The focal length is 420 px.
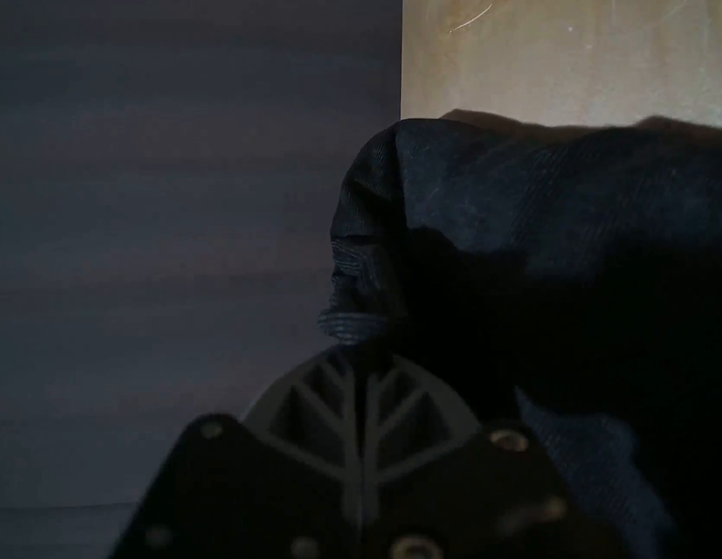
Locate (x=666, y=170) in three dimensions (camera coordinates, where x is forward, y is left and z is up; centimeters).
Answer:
(8.3, -6.7, 2.3)

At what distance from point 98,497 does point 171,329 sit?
1.331 feet

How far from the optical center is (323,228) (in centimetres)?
80.5

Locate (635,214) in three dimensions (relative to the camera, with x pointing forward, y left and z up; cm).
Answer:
(8.8, -6.1, 1.3)

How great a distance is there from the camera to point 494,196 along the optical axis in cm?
12.1

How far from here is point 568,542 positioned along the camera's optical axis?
0.179ft

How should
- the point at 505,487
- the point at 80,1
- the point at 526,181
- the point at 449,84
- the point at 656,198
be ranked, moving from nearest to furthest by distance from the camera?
the point at 505,487 < the point at 656,198 < the point at 526,181 < the point at 449,84 < the point at 80,1

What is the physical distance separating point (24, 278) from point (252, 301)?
39.9 centimetres

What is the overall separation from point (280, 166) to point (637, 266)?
717 millimetres

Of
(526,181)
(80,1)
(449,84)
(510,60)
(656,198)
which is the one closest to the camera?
(656,198)

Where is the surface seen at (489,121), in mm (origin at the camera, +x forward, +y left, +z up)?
(194, -62, 76)

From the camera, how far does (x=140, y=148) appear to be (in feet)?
2.164

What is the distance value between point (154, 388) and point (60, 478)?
0.285m

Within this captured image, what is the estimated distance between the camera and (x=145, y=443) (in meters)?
0.808

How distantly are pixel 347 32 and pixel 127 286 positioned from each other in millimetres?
605

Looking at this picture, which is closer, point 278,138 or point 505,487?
point 505,487

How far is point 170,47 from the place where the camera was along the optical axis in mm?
625

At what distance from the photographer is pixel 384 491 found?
0.214 ft

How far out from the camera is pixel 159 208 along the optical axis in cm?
69.9

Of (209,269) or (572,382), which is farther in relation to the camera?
(209,269)

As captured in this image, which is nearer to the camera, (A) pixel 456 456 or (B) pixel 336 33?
(A) pixel 456 456

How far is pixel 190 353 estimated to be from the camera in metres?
0.790

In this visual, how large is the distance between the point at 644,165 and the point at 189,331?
799 millimetres
